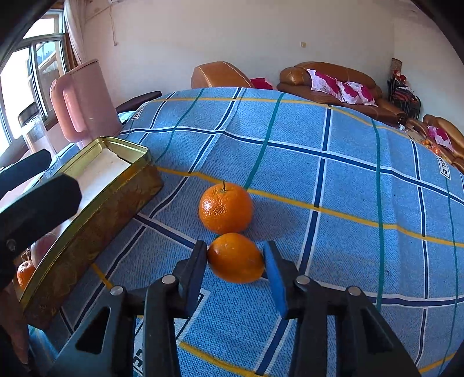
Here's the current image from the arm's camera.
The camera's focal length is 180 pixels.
- gripper opening for the smooth stemless orange fruit at (235, 259): 0.040 meters
- 3D dist the smooth stemless orange fruit at (235, 259) to the blue checked cloth at (353, 202): 0.142 meters
